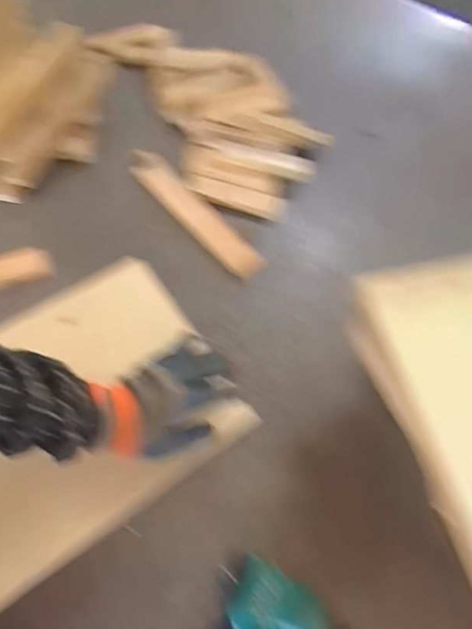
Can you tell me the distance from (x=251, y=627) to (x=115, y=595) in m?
0.149

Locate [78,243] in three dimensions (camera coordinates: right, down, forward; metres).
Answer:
(-0.254, -0.114, 0.686)

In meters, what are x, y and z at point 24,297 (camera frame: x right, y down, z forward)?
(-0.309, -0.025, 0.620)

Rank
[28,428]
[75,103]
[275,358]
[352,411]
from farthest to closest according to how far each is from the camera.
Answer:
[75,103] → [275,358] → [352,411] → [28,428]

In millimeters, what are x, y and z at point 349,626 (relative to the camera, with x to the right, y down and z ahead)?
(119, 329, 484)

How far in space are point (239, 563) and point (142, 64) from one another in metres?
0.900

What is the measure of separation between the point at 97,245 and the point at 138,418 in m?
0.339

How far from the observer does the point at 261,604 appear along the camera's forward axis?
44.4cm

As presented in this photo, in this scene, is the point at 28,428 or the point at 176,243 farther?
the point at 176,243

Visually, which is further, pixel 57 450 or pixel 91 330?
pixel 91 330

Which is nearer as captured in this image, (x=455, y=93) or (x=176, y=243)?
(x=176, y=243)

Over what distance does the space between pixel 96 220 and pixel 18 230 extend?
119 mm

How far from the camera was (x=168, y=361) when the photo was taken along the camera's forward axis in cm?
51.2

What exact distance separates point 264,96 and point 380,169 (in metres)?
0.272

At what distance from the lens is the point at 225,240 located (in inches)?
27.51

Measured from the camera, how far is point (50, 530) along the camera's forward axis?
1.573ft

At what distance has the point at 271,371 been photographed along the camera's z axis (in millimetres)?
625

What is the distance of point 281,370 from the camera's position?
627 mm

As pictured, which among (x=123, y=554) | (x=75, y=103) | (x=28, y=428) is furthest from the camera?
(x=75, y=103)

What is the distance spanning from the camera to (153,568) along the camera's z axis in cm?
49.7

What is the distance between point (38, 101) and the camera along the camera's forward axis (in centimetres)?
71.7

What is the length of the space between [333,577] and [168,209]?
0.555 m

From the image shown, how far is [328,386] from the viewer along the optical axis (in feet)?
1.986
